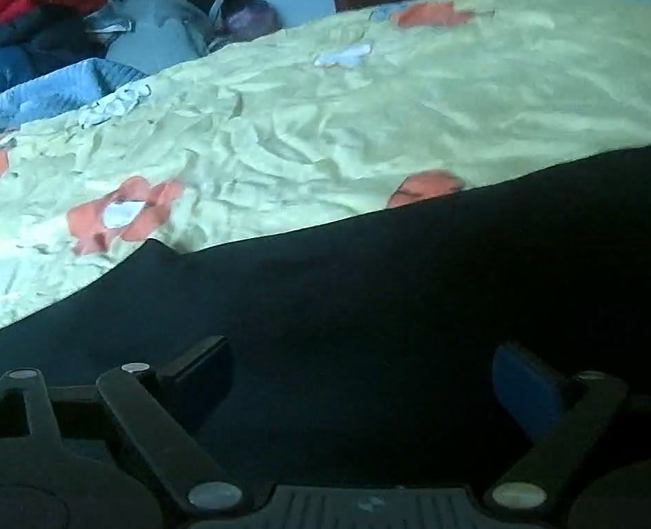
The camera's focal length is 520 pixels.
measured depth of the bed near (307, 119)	0.387m
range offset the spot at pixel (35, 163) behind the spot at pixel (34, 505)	0.428m
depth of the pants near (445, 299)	0.199m
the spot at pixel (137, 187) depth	0.365m
